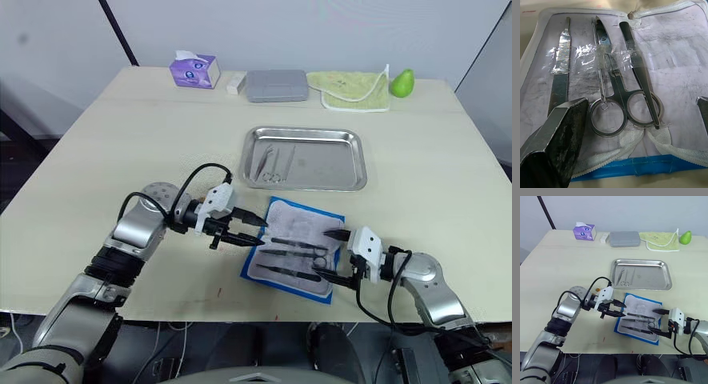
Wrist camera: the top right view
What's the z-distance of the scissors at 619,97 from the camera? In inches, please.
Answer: The scissors at 619,97 sits about 4.1in away.
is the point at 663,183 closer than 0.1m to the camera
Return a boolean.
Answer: True
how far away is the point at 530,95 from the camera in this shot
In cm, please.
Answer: Looks like 10.5cm.
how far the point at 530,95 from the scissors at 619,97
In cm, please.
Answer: Estimated: 5.7cm.
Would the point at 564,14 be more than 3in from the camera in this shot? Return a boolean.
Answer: True
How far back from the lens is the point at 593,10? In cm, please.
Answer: Somewhere near 16.2cm.
